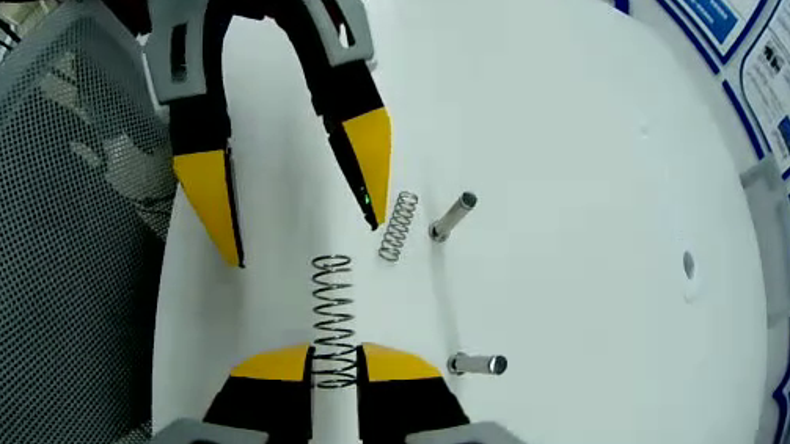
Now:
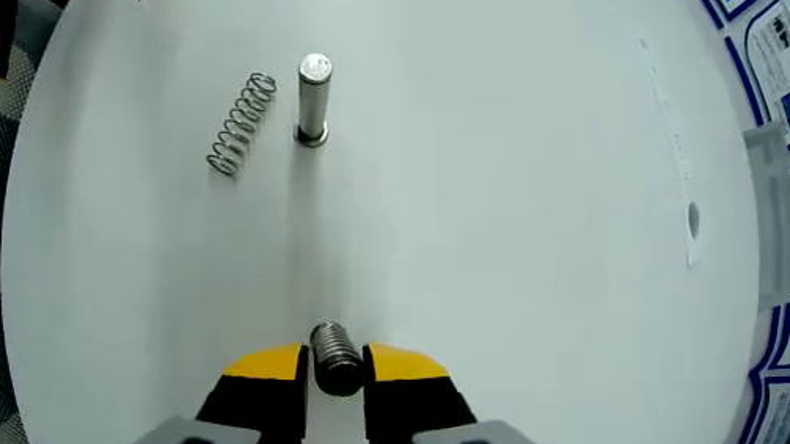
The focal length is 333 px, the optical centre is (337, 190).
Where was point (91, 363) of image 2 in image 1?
hidden
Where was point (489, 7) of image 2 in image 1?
[534, 130]
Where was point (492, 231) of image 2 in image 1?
[546, 288]
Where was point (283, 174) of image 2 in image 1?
[425, 259]
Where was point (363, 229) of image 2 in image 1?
[474, 292]
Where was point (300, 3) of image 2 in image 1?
[416, 135]
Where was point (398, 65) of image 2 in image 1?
[484, 183]
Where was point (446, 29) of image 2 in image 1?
[509, 152]
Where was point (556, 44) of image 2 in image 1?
[579, 151]
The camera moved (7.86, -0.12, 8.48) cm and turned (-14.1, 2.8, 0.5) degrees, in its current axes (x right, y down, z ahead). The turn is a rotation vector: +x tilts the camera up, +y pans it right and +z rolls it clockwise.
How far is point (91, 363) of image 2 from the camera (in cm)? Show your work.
In image 1: hidden, so can't triangulate
Depth by eye ≈ 12.2 cm
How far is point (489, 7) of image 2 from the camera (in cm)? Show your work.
In image 1: (534, 130)
Lens distortion: too large to triangulate
Depth by eye ≈ 20.1 cm
